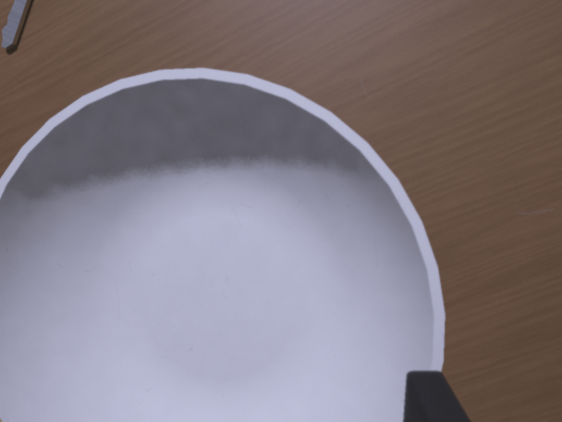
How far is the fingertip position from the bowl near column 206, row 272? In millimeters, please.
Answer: approx 63 millimeters
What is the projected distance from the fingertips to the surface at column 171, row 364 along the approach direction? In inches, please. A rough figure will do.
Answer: Approximately 2 inches.
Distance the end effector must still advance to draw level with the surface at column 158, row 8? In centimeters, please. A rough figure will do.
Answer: Looks like 9 centimeters.
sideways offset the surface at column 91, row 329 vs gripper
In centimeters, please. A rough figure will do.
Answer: 6 centimeters left, approximately.
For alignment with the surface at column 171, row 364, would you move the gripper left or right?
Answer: left
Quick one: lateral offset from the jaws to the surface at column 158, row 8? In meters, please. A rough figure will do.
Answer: Probably 0.03 meters left.
